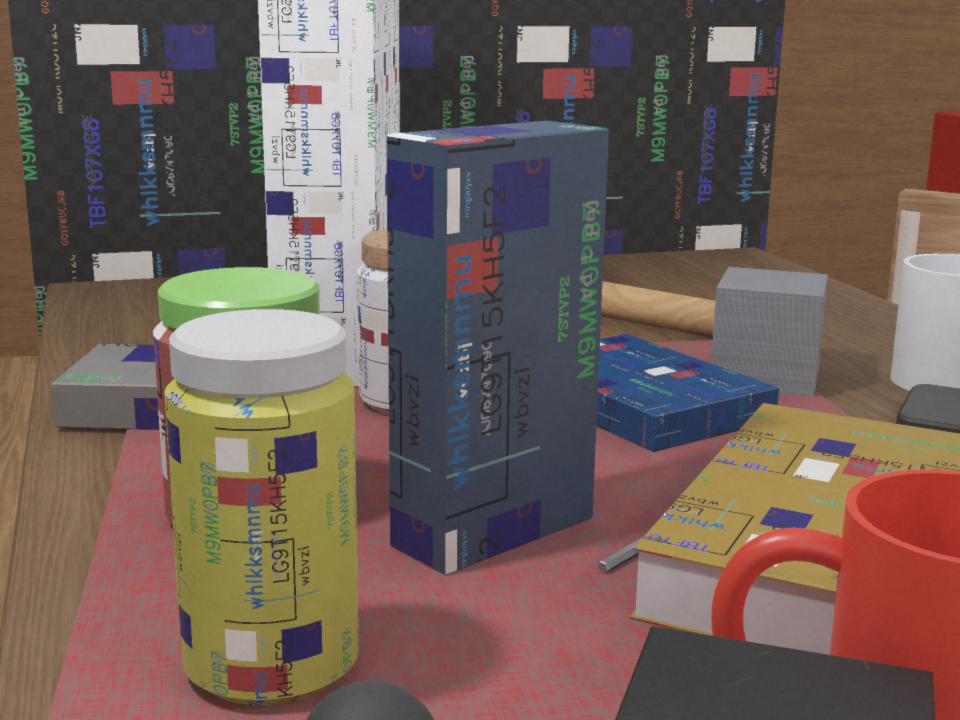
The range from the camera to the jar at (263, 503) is 39.6 centimetres.
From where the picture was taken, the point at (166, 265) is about 104.5 centimetres away.
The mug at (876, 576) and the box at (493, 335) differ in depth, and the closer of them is the mug.
